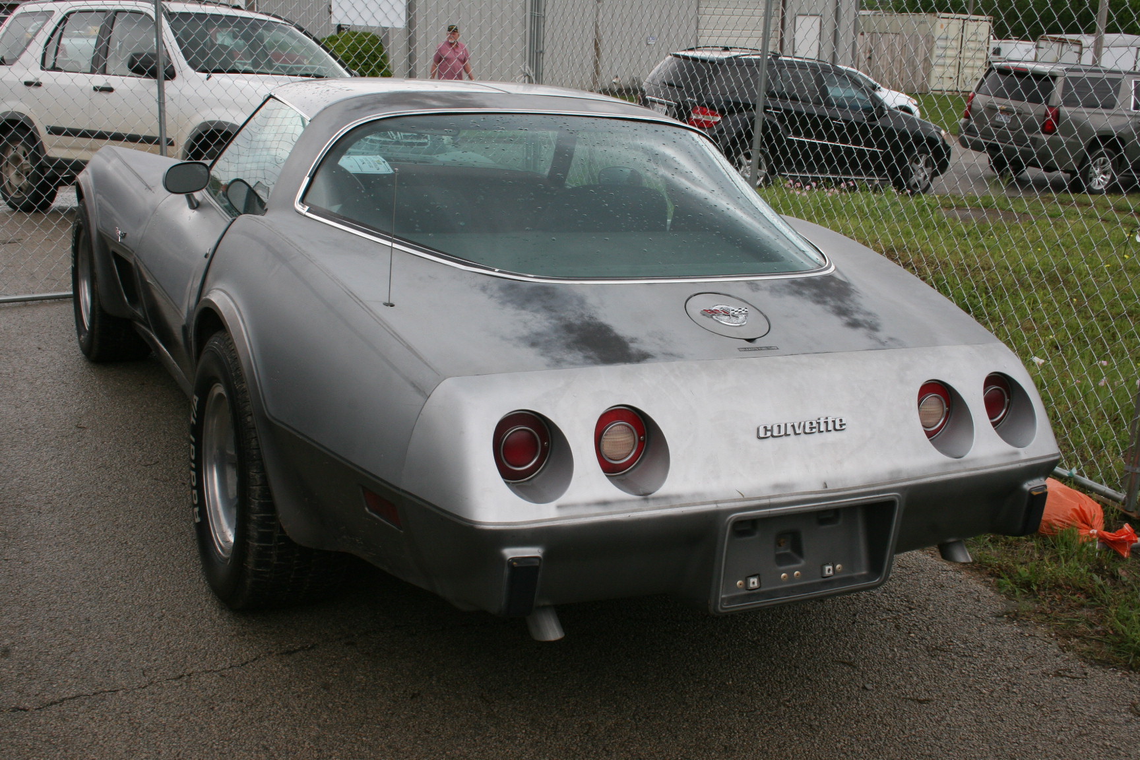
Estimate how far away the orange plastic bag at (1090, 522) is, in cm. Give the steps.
Endpoints: (1043, 513), (1139, 541)
Actual size ≈ 35.4 cm
Size in the image = sqrt((1139 - 1043)^2 + (541 - 513)^2) = 100 px
Focal length ≈ 1020 px
Distance from the camera = focal length * actual size / size in the image = 1020 * 35.4 / 100 = 361.1 cm
